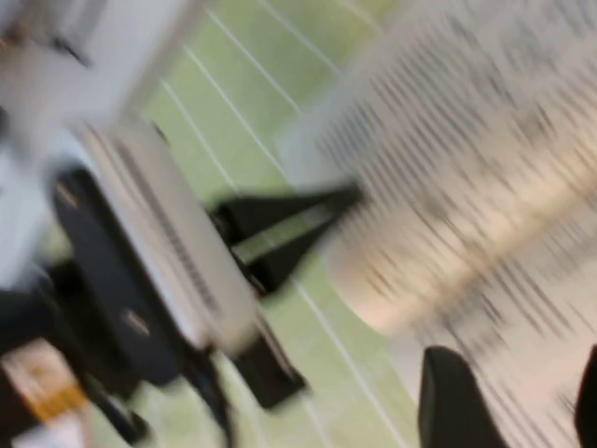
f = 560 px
### How far does the camera sit from the book seen at 466,177 in mm?
296

### Is the surface at 325,376 nearer the camera than the surface at 78,81, or is it the reverse?
surface at 325,376

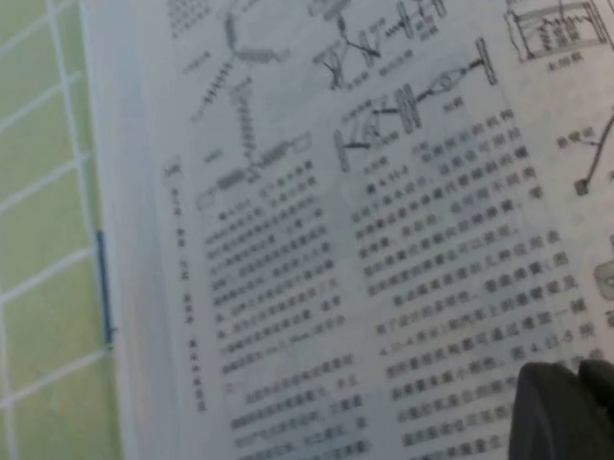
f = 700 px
### How far does the camera sit from the surface at 67,213 in mm?
297

### Is the book seen at 368,217 nearer the camera than the tablecloth seen at 9,240, or is it the reverse?
book

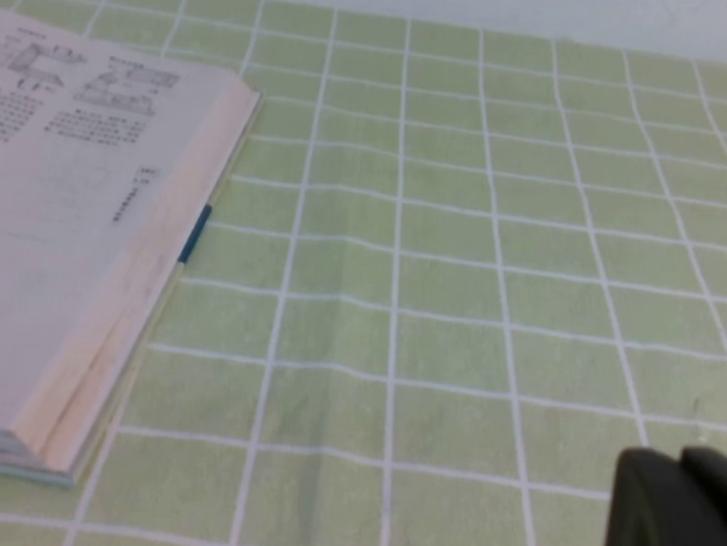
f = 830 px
### How far does the camera sit from the book seen at 47,229 in mm?
334

### Is the surface at 252,47 nearer the camera than the surface at 327,237, or is it the reverse?
surface at 327,237

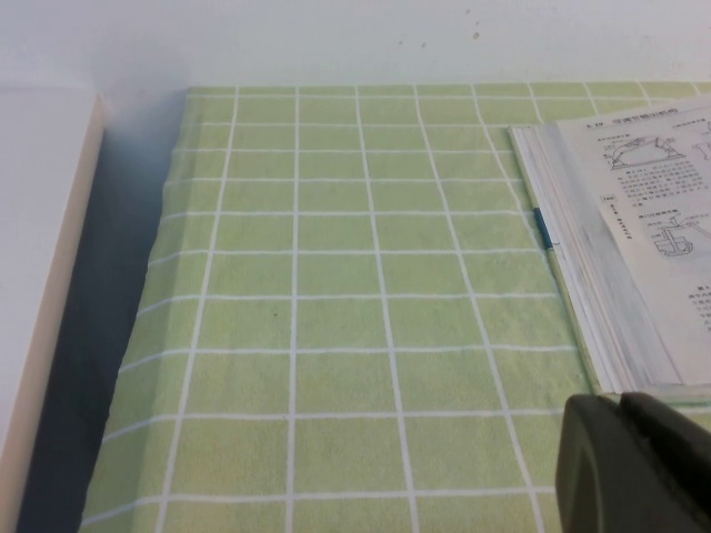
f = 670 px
### How far does the camera sit from the surface at 137,378 in mm?
338

### Is the white block seen at 33,279 nearer the camera than the surface at 104,192, or is it the reverse?
white block seen at 33,279

